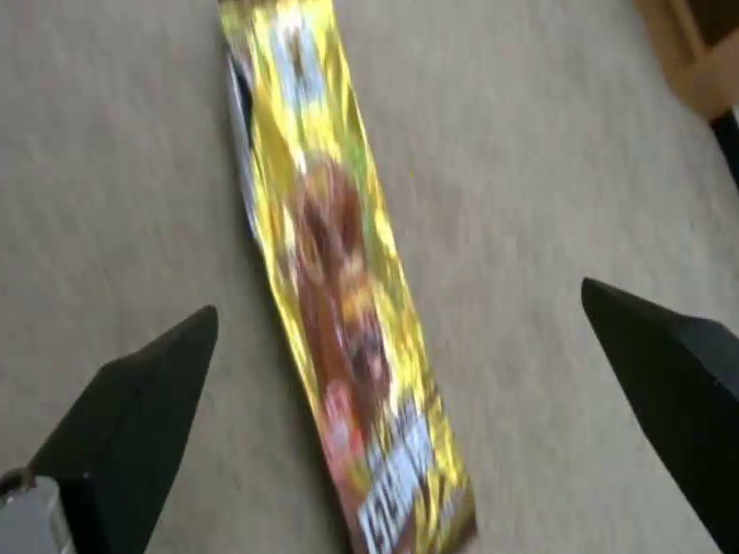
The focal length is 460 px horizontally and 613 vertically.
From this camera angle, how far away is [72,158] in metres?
0.14

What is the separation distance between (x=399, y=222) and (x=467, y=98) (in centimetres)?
12.6

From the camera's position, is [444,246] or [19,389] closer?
[19,389]

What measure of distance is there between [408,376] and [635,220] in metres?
0.42

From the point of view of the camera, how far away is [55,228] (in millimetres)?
128

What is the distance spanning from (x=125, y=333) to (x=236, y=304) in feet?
0.12

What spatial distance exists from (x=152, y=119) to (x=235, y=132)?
0.03m

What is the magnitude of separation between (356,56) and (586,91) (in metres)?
0.37

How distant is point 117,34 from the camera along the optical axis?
0.511 ft

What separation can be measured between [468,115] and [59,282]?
0.26m

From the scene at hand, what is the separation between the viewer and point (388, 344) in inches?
7.15

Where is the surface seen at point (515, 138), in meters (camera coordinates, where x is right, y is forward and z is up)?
(0.112, 0.351, 0.080)

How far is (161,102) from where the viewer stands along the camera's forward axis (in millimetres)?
160

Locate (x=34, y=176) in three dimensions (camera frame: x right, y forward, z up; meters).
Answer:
(-0.095, 0.128, 0.022)

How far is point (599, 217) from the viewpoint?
0.42 m

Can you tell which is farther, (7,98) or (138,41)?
(138,41)

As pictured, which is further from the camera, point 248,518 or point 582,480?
point 582,480

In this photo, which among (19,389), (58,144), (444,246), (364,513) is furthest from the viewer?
(444,246)

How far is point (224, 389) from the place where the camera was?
148mm

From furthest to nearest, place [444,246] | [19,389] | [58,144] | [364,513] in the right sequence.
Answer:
[444,246] → [364,513] → [58,144] → [19,389]

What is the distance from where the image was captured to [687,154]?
78.8 centimetres

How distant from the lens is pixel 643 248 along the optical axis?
0.48 m

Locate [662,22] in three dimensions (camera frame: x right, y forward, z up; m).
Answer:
(0.587, 0.903, 0.383)
